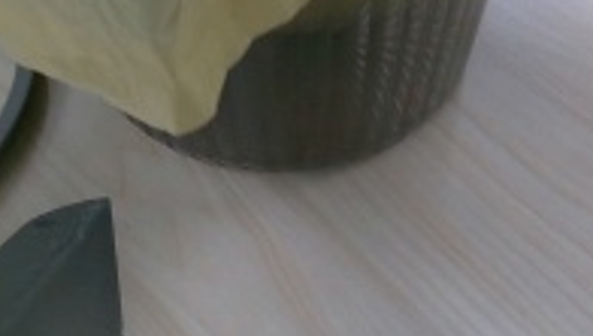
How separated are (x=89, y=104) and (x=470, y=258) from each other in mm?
171

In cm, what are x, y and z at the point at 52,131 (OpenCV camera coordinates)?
(-10.1, -1.5, 27.6)

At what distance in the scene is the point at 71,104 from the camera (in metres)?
0.286

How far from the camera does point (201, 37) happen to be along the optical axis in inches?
5.56

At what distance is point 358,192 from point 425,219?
27 mm

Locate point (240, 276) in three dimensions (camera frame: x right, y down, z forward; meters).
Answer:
(-0.020, 0.039, 0.231)

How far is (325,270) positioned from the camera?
0.760ft

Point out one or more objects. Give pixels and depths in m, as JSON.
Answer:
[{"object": "bin", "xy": [334, 83], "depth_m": 0.229}]

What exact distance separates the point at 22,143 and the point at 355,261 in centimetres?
14.6

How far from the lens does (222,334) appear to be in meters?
0.218

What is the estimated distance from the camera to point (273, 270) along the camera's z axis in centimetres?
23.2

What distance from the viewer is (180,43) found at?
0.134 m

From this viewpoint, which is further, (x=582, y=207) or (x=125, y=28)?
(x=582, y=207)

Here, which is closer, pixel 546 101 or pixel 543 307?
pixel 543 307

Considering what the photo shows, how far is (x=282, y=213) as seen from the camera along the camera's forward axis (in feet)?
0.812

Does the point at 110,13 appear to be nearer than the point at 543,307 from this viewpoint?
Yes

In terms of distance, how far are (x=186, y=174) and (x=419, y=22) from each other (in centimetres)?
10.6

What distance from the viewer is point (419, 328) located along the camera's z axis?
8.54 inches
